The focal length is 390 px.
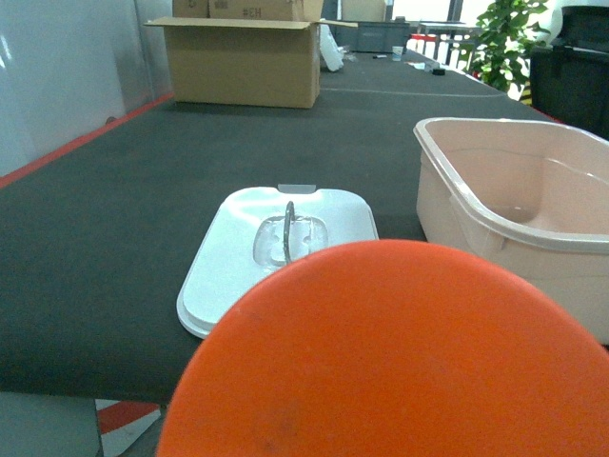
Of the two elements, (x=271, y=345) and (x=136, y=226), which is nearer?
(x=271, y=345)

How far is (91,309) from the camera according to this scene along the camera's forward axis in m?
0.419

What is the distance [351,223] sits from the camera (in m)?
0.560

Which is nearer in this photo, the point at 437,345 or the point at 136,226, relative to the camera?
the point at 437,345

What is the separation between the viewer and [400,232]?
0.569 meters

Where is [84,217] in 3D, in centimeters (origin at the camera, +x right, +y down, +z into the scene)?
(-35.4, -3.2, 59.0)

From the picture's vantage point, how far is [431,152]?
432 millimetres

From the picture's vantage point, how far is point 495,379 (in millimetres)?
68

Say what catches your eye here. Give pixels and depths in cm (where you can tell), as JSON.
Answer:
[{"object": "plant", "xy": [504, 37]}, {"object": "orange round capacitor", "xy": [390, 362], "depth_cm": 7.0}, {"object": "box", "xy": [515, 229], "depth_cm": 28.5}, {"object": "lid", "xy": [237, 258], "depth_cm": 48.4}]

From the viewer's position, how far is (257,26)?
41.96 inches

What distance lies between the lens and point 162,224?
1.901 ft

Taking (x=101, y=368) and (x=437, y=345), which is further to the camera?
(x=101, y=368)

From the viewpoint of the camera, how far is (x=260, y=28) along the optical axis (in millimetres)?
1058

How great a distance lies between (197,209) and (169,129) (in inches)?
18.89

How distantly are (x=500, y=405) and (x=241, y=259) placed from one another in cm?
43.3

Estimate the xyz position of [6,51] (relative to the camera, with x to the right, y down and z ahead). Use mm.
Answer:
(-601, -365, 749)

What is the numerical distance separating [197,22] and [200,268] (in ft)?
3.063

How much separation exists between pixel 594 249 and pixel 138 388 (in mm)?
420
